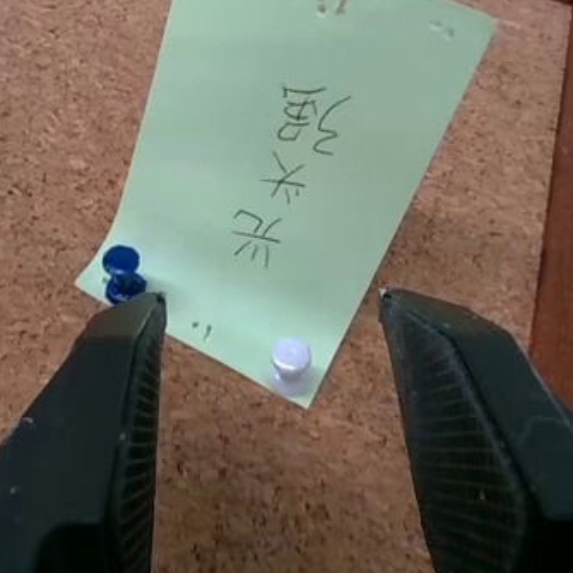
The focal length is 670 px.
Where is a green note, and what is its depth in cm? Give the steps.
Position in the image: (310, 81)
Endpoints: (145, 115), (402, 213)
Span in pixels = sqrt((402 - 145)**2 + (213 - 115)**2) = 275 px
Real span ~ 5.0 cm
Distance from the camera = focal length * real span / span in pixels = 670 * 5.0 / 275 = 12.2 cm
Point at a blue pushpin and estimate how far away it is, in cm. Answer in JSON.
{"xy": [120, 260], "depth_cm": 12.2}
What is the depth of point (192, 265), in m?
0.133
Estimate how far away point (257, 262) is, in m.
0.129
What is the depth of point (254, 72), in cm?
11.6
